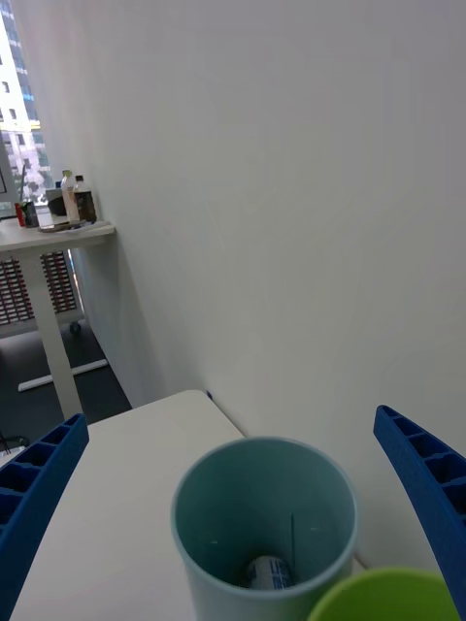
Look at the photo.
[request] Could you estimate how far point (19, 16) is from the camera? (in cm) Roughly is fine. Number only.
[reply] 205
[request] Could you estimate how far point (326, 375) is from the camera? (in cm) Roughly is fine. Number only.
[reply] 50
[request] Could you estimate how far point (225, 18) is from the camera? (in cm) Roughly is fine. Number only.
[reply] 50
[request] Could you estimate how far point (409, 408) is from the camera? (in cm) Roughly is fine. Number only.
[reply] 39
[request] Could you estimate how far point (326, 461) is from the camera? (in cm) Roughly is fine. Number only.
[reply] 37
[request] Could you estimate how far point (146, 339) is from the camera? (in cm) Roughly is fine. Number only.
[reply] 138
